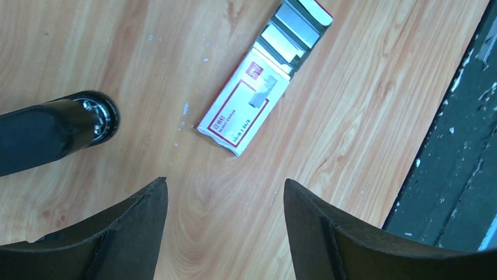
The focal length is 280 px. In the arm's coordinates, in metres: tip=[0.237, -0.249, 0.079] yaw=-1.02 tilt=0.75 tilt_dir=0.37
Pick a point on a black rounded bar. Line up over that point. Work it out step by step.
Black rounded bar: at (31, 139)
Where the gripper would land: (209, 159)
Offset right in the picture ≈ -0.091 m
Offset up in the picture ≈ 0.024 m
Picture right, in the arm's axes = (cos(yaw), sin(yaw)) = (cos(-1.02), sin(-1.02)) = (0.523, -0.852)
Picture up, in the arm's axes = (-sin(yaw), cos(yaw)) = (0.852, 0.523)
Move = offset right × picture right + offset up × picture up = -0.091 × (0.523, -0.852) + 0.024 × (0.852, 0.523) = (-0.027, 0.090) m
Goal = tip + move = (0.237, -0.249) + (-0.027, 0.090) = (0.210, -0.159) m
Length of the move = √((-0.027)² + 0.090²) = 0.094 m
Already lined up (within 0.02 m)? 0.094 ≥ 0.02, so no
